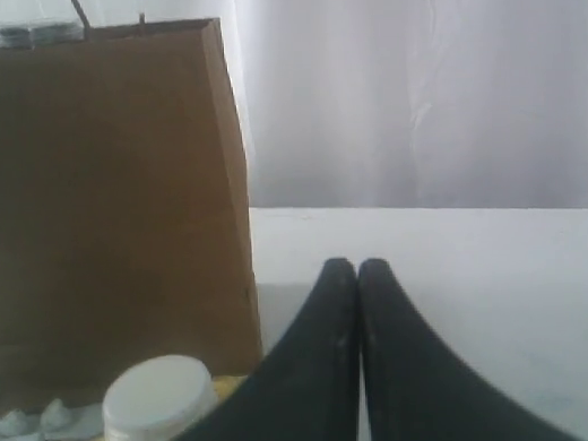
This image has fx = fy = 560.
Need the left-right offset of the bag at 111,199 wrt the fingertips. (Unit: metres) 0.163 left
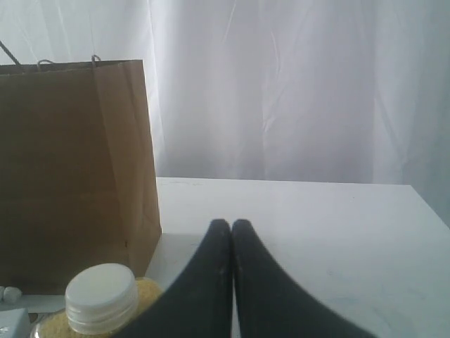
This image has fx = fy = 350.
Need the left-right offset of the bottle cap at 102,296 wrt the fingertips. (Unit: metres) 0.070 left
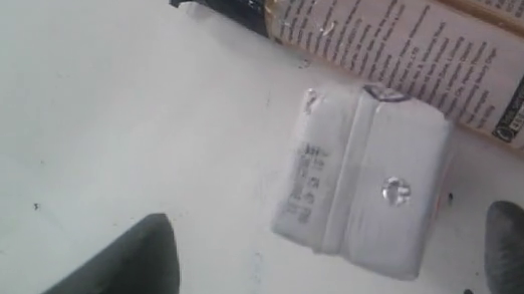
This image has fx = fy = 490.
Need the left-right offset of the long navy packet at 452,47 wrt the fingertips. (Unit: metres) 0.053 right
